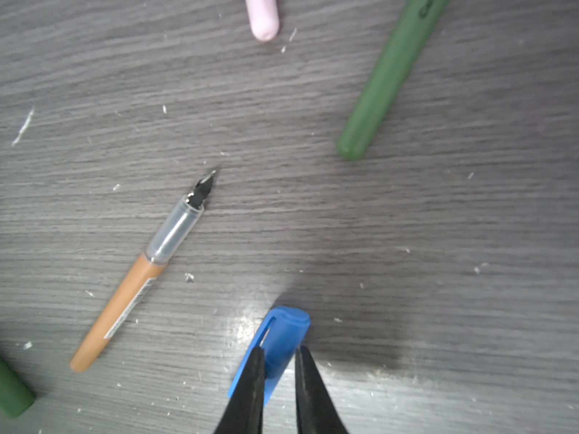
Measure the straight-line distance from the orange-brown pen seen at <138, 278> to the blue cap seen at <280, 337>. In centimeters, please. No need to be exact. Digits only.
7
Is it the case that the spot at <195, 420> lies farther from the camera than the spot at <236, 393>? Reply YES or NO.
YES
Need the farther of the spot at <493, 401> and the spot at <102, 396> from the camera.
spot at <102, 396>
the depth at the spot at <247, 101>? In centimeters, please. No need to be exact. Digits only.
10
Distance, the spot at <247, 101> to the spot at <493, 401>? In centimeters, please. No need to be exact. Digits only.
14
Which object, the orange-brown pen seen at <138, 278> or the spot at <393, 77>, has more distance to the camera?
orange-brown pen seen at <138, 278>
